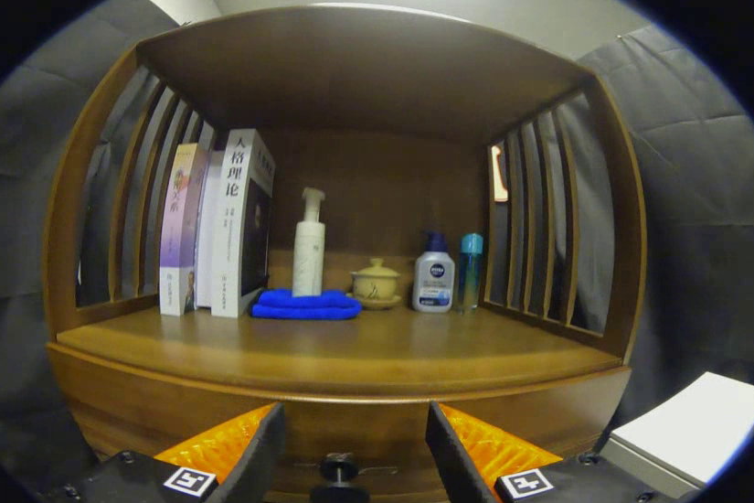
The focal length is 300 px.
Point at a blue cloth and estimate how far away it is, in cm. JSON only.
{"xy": [279, 306], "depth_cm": 34.5}
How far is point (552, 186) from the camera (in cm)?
31.7
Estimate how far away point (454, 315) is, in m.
0.43
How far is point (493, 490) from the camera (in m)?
0.07
